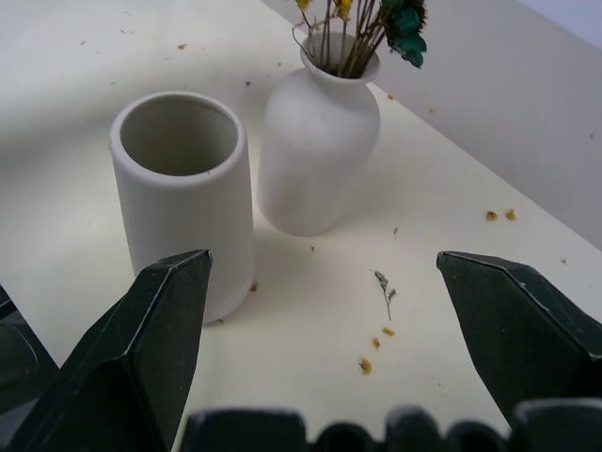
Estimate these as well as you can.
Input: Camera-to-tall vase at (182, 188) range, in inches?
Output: about 5.9 inches
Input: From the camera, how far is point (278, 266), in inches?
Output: about 11.4 inches
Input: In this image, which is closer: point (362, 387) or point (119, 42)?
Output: point (362, 387)
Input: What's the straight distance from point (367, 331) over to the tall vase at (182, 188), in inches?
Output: about 7.3 inches
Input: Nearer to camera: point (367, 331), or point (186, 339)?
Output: point (186, 339)
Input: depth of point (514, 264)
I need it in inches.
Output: about 3.1 inches
